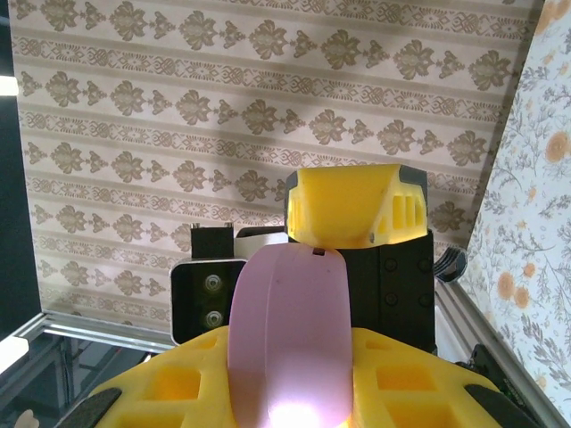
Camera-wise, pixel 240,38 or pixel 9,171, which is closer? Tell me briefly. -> Pixel 240,38, I think.
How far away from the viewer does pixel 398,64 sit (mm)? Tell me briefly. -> 640 millimeters.
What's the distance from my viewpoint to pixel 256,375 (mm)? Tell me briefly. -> About 76 millimeters from the camera.
